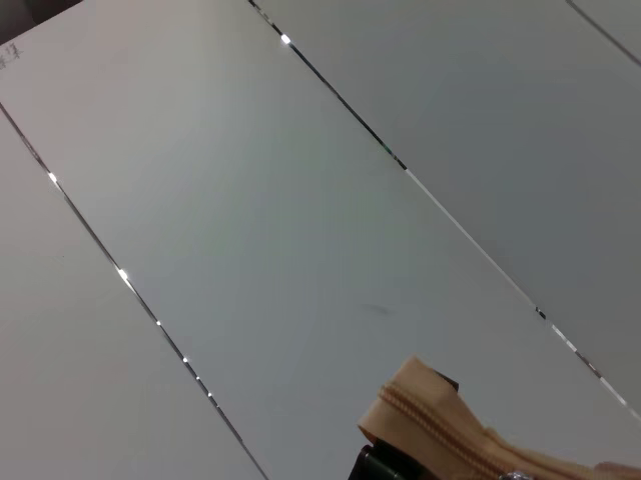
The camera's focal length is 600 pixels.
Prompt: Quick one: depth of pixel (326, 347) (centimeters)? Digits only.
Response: 78.8

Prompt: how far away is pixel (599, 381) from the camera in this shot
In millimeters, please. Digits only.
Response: 781

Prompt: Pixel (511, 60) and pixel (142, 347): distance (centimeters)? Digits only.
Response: 64.3

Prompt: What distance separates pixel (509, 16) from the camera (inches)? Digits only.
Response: 34.9

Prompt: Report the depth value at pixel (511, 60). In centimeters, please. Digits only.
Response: 87.3

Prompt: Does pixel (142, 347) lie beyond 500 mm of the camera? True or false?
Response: True

